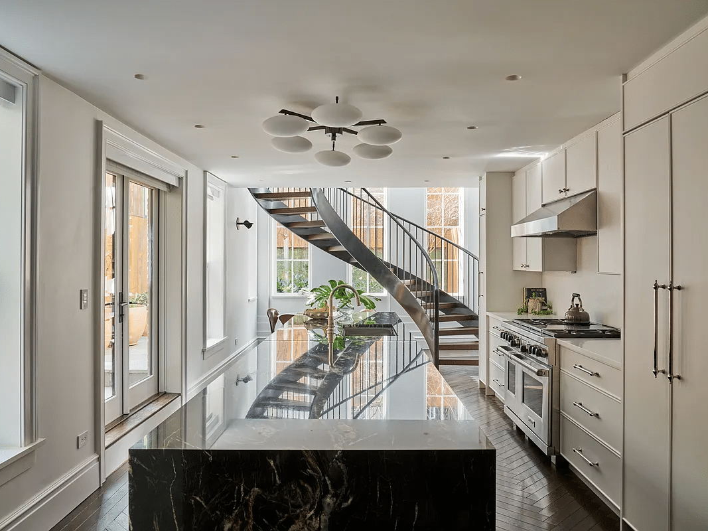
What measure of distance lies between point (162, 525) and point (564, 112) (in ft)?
10.7

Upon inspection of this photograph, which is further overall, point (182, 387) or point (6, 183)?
point (182, 387)

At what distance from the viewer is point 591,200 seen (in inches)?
148

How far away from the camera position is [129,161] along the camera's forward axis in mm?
3864

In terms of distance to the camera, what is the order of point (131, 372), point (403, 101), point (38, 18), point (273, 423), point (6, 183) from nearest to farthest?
point (273, 423)
point (38, 18)
point (6, 183)
point (403, 101)
point (131, 372)

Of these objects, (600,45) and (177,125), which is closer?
(600,45)

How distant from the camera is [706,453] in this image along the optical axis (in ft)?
6.78

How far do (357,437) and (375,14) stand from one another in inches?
63.4

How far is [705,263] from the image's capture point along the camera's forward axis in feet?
6.84

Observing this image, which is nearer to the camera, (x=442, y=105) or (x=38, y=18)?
(x=38, y=18)

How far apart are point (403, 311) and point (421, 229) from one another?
55.2 inches

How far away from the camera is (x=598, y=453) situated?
308cm

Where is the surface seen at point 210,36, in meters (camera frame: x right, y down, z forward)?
(-0.63, -1.01, 2.26)

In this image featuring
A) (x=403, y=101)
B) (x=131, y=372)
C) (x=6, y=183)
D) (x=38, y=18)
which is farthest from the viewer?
(x=131, y=372)

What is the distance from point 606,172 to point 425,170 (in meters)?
2.16

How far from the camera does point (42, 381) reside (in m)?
2.69

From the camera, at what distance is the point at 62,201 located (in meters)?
2.91

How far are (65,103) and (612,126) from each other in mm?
3432

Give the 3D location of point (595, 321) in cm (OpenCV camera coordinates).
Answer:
(200, 47, 432)

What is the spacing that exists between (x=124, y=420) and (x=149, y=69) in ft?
8.84

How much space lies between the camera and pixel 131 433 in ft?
12.5

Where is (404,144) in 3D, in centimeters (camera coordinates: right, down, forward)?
(42, -101, 432)

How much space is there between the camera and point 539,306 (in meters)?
5.18
